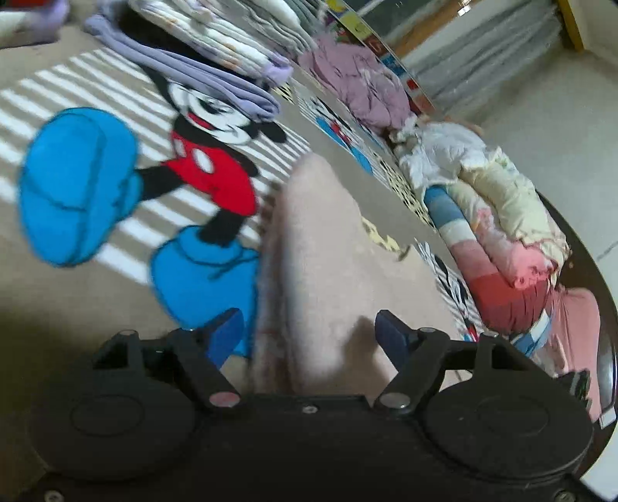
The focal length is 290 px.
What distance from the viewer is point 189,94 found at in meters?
0.243

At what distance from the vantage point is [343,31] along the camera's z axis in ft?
4.016

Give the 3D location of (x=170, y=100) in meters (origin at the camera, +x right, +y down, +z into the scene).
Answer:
(-0.128, -0.136, 0.216)

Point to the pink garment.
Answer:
(328, 263)

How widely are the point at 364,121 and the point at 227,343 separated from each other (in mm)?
1255

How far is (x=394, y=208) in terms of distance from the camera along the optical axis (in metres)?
0.590

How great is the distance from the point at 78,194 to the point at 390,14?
178.8 centimetres

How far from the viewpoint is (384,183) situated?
671mm

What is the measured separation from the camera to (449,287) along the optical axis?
0.569m

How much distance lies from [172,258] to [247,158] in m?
0.148

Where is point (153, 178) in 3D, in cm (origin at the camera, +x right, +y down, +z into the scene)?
(-9.7, -4.3, 15.4)

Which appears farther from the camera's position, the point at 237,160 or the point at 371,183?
the point at 371,183

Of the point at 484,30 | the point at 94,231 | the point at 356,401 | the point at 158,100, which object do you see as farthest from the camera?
the point at 484,30

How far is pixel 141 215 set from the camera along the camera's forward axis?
0.443 feet

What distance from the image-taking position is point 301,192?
0.205m

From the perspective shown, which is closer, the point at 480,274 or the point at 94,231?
the point at 94,231

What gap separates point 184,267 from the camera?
13.9 centimetres

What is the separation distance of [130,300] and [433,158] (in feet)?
3.820
